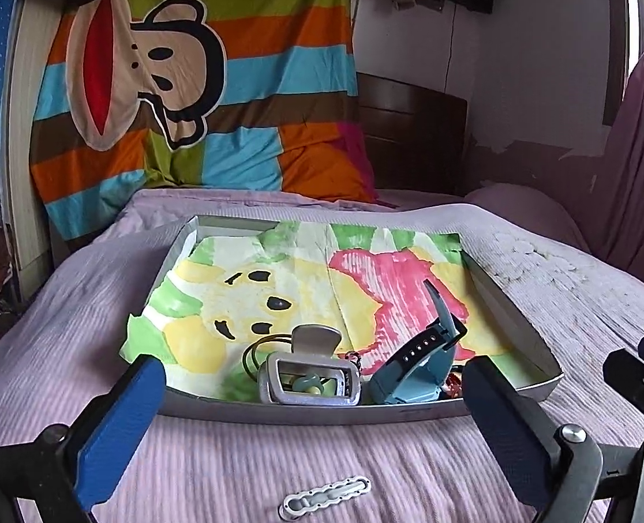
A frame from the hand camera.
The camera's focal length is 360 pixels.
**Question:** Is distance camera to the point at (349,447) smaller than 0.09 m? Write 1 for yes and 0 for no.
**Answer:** 0

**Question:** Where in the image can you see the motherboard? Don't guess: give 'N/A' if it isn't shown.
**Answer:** N/A

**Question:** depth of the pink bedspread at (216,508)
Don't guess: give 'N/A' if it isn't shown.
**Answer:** approximately 0.148 m

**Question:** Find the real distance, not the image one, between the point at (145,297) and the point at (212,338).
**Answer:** approximately 0.079 m

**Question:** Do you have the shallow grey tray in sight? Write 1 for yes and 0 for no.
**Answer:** 1

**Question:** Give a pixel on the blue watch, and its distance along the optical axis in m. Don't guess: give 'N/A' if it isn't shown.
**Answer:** (415,364), 0.226 m

